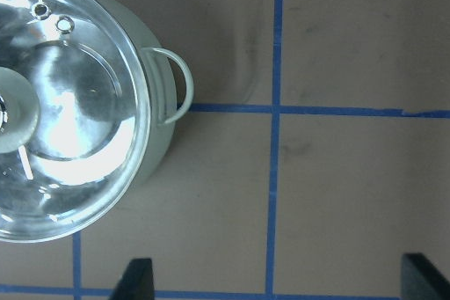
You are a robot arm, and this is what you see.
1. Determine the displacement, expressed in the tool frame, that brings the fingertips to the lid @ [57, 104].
left: 20.4 centimetres, up: 4.4 centimetres, forward: 26.3 centimetres
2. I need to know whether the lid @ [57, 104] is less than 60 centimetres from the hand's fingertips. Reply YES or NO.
YES
